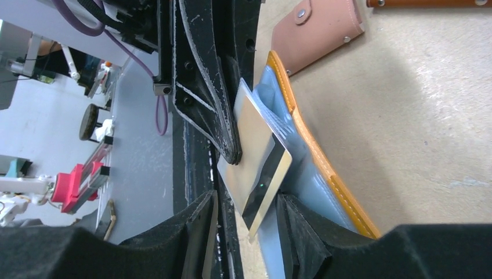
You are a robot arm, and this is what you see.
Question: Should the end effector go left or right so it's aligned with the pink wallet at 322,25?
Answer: Right

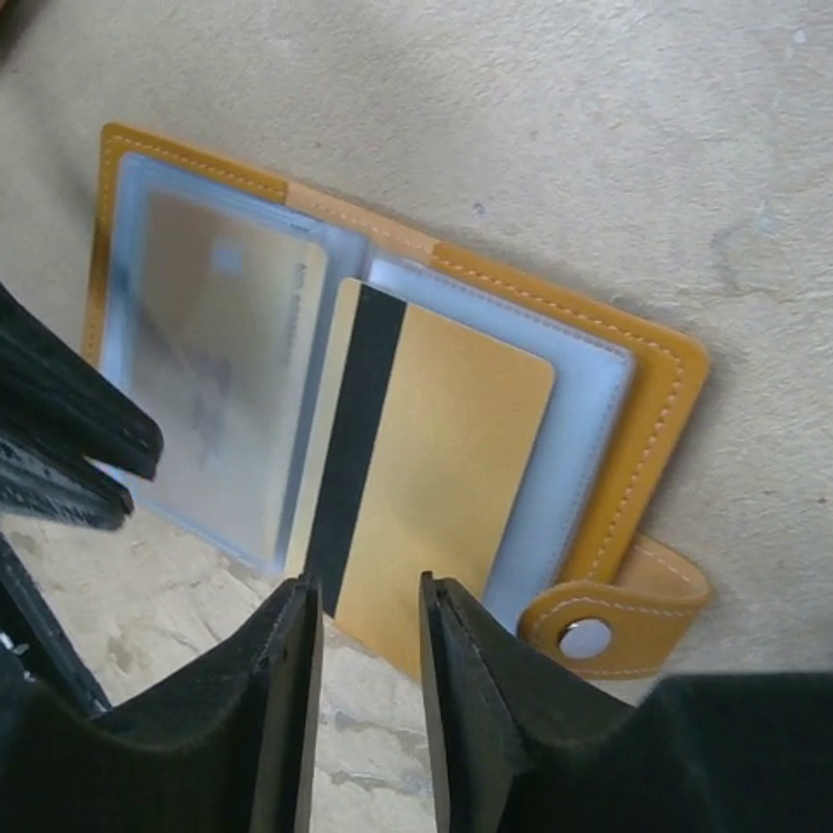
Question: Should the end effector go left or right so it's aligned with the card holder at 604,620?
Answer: Right

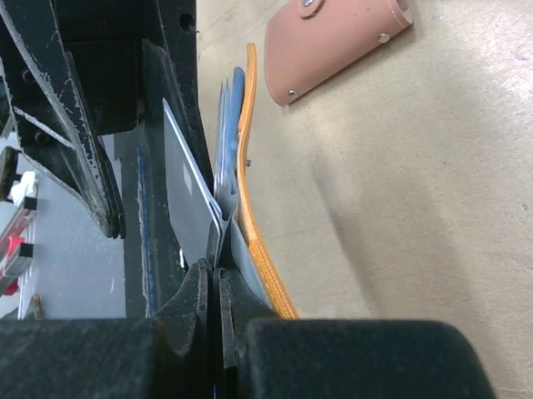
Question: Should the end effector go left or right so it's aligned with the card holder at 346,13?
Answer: Right

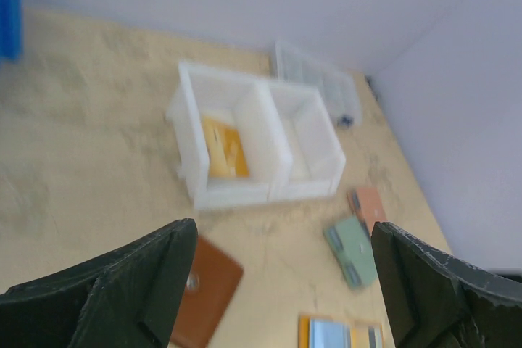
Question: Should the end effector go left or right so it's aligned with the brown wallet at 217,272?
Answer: Left

